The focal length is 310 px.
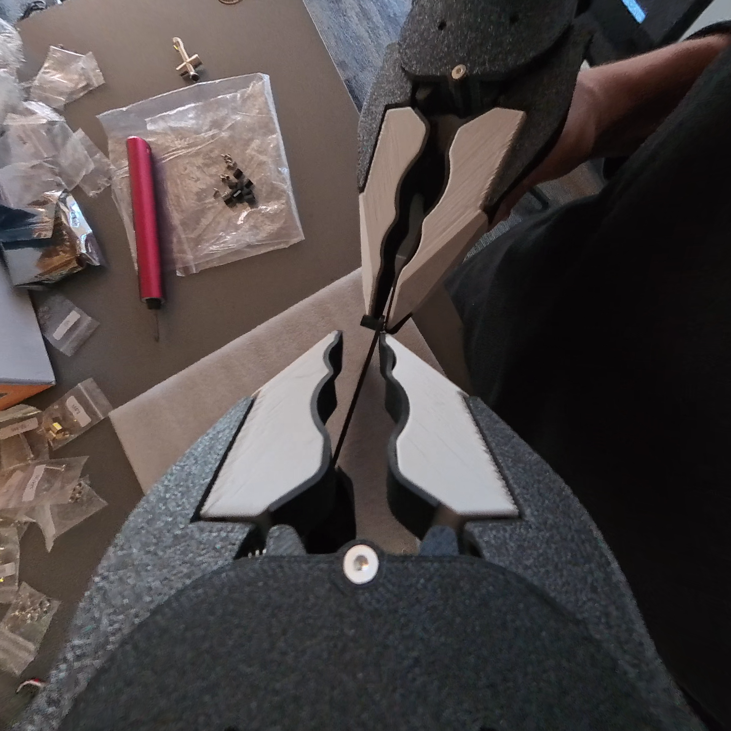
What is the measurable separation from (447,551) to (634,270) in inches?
7.37

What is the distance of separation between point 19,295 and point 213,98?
0.874 feet

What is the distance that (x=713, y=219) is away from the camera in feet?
0.429

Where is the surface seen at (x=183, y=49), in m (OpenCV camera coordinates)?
(-0.185, -0.321, 0.311)

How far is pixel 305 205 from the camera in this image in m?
0.294

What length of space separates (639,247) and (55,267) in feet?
1.462

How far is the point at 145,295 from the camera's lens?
274 mm

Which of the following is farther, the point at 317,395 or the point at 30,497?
the point at 30,497

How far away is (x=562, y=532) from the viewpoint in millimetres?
60

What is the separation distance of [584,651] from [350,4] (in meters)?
2.366

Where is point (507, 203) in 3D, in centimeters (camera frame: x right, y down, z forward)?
(7.5, -8.5, 16.1)

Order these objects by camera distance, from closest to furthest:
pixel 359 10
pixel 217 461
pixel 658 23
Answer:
1. pixel 217 461
2. pixel 658 23
3. pixel 359 10

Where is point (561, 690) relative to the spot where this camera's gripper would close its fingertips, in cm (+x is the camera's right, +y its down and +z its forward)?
(2.5, 5.6, -11.3)

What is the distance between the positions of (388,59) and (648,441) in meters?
0.228

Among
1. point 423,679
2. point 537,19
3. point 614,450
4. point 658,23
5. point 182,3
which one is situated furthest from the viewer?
point 658,23

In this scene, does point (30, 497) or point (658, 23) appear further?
point (658, 23)

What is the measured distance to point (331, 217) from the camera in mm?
291

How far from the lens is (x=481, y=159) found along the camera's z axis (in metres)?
0.126

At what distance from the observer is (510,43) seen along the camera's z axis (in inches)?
4.79

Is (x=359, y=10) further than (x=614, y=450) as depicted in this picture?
Yes

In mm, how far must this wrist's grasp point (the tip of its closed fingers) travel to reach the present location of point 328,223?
186

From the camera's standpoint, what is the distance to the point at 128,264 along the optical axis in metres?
0.298

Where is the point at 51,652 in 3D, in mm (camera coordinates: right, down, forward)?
(-269, 246, 262)

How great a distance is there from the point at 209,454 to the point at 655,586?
19.1 centimetres

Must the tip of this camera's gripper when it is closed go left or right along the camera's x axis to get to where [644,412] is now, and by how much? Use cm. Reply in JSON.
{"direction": "right", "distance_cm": 14.4}

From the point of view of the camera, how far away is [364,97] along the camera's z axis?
4.807 ft

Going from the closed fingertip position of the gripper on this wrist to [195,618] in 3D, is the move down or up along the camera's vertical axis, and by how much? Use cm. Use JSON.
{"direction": "down", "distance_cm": 5.2}
